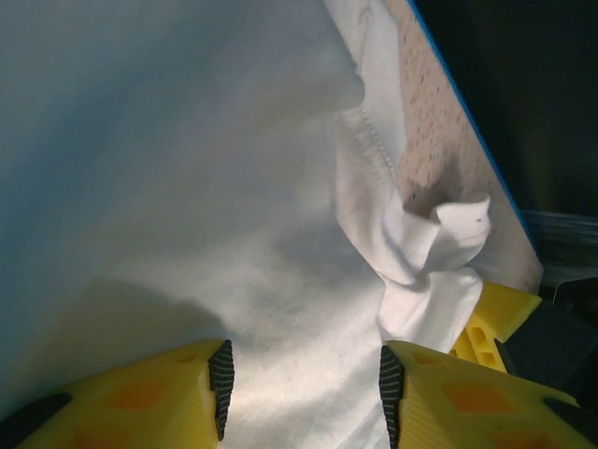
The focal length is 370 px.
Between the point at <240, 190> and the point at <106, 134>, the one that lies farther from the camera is the point at <240, 190>.
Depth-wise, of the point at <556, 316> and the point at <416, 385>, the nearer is the point at <416, 385>.
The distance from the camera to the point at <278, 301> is 11.7 cm.
